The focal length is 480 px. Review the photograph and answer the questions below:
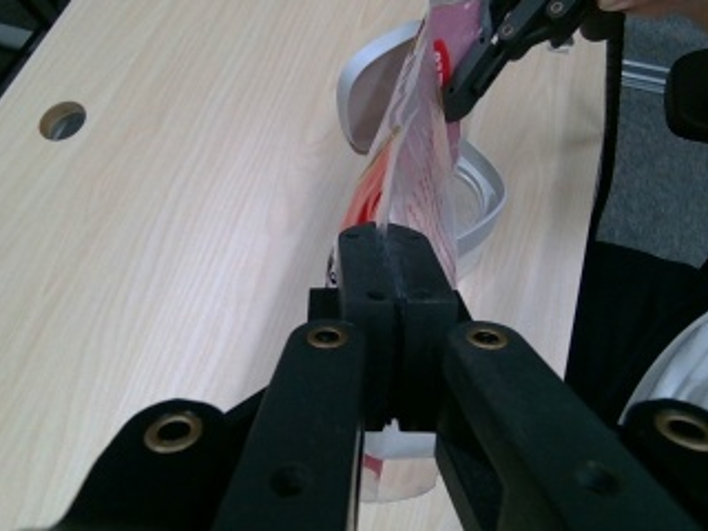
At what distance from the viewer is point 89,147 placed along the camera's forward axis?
46.8cm

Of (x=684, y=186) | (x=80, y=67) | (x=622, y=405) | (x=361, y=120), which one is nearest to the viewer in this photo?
(x=361, y=120)

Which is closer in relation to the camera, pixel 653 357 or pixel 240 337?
pixel 240 337

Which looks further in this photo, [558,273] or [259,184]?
[259,184]

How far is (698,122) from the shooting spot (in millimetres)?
371

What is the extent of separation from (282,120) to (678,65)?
34.7 cm

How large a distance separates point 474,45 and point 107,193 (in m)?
0.353

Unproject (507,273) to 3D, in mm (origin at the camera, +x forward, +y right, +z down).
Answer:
(394, 125, 6)

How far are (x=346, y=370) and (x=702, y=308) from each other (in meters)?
0.480

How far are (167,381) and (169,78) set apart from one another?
1.027ft

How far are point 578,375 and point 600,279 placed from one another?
0.098 metres

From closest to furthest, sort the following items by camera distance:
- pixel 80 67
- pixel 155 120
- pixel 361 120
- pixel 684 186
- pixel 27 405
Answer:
pixel 361 120
pixel 27 405
pixel 155 120
pixel 80 67
pixel 684 186

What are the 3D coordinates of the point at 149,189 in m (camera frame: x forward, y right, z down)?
(0.445, -0.191, -0.071)

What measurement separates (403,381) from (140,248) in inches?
15.35

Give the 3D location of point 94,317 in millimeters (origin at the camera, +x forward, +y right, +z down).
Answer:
(400, -219, 44)

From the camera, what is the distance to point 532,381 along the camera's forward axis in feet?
0.216

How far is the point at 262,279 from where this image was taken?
15.91 inches

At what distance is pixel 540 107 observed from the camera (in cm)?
45.3

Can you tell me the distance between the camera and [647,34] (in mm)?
1267

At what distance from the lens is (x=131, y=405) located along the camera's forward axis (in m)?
0.370

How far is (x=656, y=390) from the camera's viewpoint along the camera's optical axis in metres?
0.399

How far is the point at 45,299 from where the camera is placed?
1.341 ft
